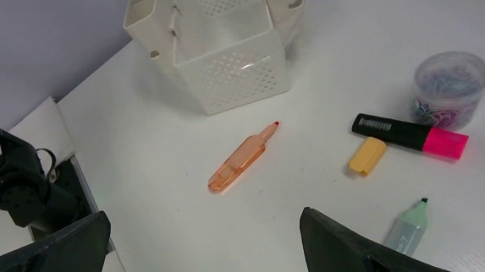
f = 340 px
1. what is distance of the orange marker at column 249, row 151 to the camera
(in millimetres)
402 millimetres
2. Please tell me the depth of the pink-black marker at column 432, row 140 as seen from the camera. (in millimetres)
319 millimetres
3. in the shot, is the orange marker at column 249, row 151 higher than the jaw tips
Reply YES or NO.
YES
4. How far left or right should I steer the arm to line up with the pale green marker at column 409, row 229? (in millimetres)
Right 178 millimetres
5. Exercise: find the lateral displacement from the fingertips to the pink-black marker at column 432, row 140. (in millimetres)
Right 215 millimetres
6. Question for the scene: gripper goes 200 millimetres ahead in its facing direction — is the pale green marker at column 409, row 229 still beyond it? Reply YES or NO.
NO
